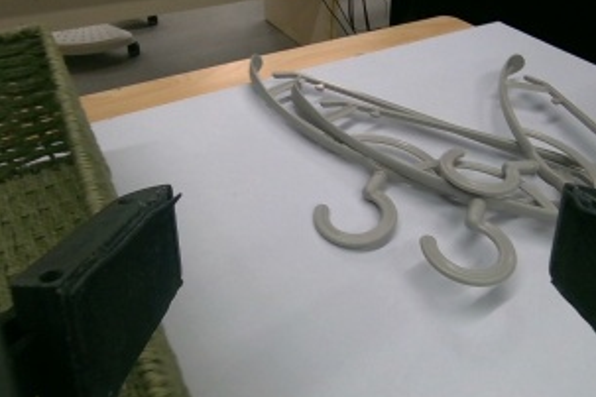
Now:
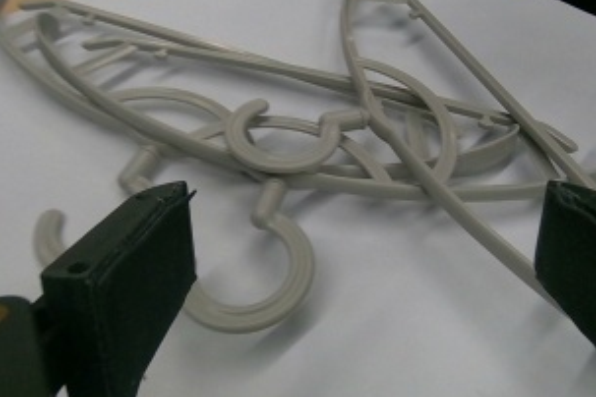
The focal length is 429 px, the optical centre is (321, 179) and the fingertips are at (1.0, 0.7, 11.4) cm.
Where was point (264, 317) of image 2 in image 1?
[486, 279]
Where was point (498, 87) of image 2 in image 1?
out of view
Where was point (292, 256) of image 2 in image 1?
[499, 248]
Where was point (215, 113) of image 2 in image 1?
[420, 155]
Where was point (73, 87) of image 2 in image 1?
[319, 129]
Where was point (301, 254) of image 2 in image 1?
[507, 248]
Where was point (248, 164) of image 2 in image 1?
[462, 187]
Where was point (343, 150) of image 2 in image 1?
[519, 188]
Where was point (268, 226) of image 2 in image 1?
[479, 228]
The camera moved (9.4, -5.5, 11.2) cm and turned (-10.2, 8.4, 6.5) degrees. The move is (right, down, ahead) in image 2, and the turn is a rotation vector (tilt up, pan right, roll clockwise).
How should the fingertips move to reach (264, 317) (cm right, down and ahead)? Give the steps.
In image 1: (486, 279)
Lens distortion: small
Without the rotation = (486, 279) rotated by (10.2, -8.4, -6.5) degrees = (420, 184)
Shift in x = 420 - 264 = 156 px
Pixels from centre = 420 - 321 = 99 px
Depth = (focal length * move right - pixels from centre * move ahead) / shift = (429 * 9.4 - 99 * 11.2) / 156 = (4032.6 - 1108.8) / 156 = 2923.8 / 156 = 18.7 cm
Right of the camera = (x - centre x) * depth / focal length = (264 - 321) * 18.7 / 429 = -2.5 cm
Down from the camera = (y - centre y) * depth / focal length = (317 - 179) * 18.7 / 429 = 6.0 cm
From the fingertips = (right, down, depth) - fingertips = (-2.5, 6.0, 18.7) - (1.0, 0.7, 11.4) = (-3.5, 5.3, 7.3) cm
Would closing now pinch that exact spot? no
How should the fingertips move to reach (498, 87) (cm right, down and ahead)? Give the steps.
In image 1: out of view, so can't triangulate
Estimated depth ≈ 30.0 cm
Right of the camera = (x - centre x) * depth / focal length = (498 - 321) * 30.0 / 429 = 12.4 cm
Down from the camera = (y - centre y) * depth / focal length = (87 - 179) * 30.0 / 429 = -6.4 cm
From the fingertips = (right, down, depth) - fingertips = (12.4, -6.4, 30.0) - (1.0, 0.7, 11.4) = (11.4, -7.1, 18.6) cm
Would closing now pinch that exact spot? no
